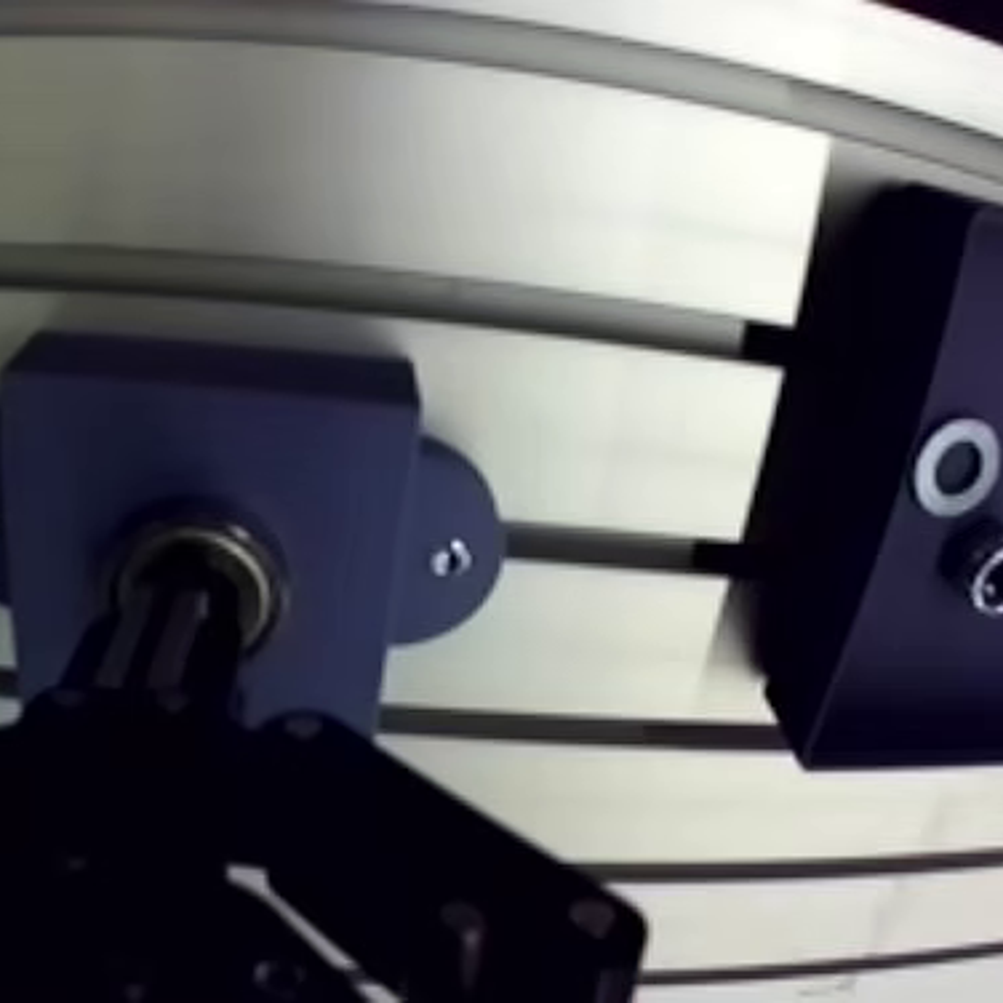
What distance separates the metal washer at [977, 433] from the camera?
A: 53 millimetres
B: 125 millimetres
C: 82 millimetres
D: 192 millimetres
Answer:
D
